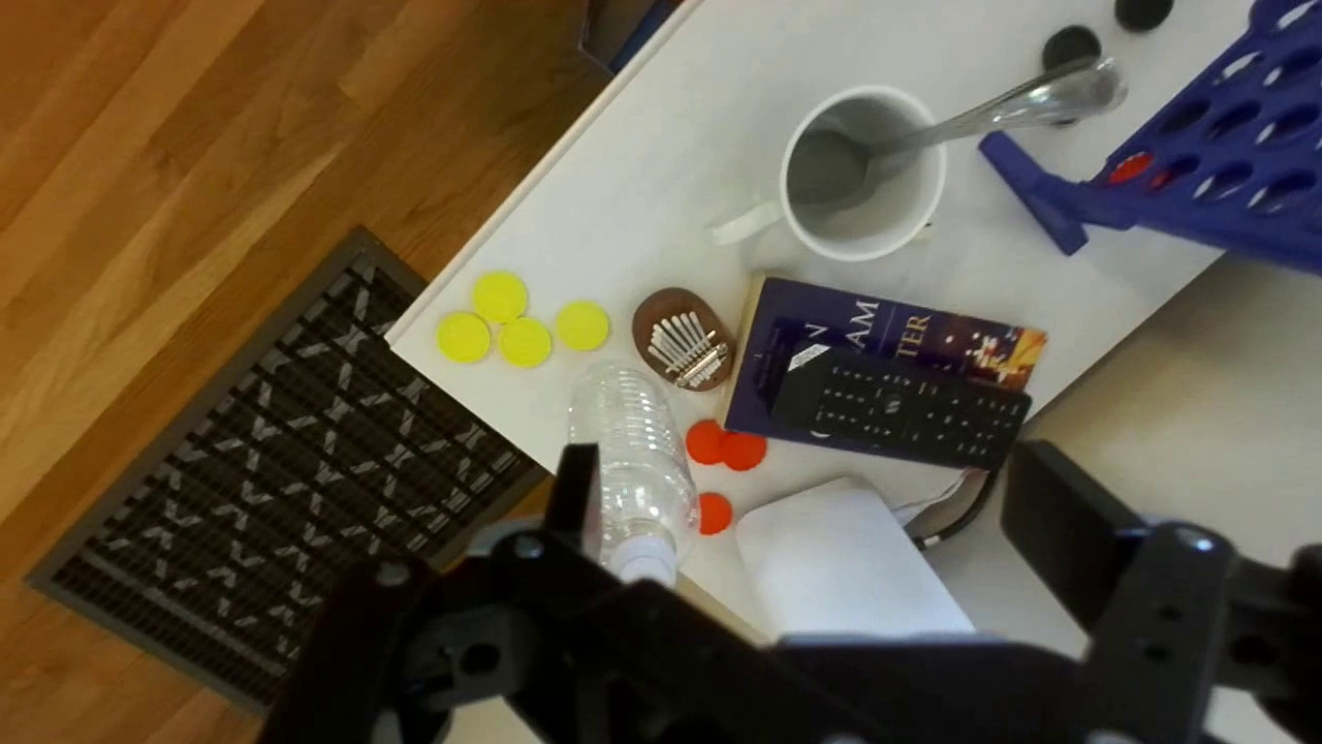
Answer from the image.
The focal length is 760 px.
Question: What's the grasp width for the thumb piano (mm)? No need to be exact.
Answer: 72

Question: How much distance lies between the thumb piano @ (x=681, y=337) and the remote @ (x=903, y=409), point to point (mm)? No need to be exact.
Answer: 142

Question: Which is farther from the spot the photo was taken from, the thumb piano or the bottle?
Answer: thumb piano

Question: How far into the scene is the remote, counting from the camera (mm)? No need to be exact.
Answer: 462

